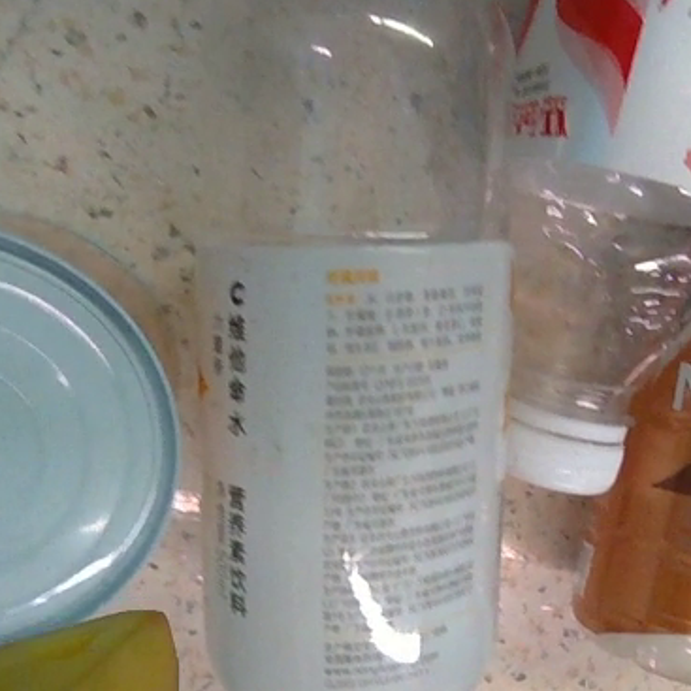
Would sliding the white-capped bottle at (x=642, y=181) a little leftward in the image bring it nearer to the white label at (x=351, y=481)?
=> yes
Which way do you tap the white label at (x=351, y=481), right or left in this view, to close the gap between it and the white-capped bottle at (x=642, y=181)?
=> right
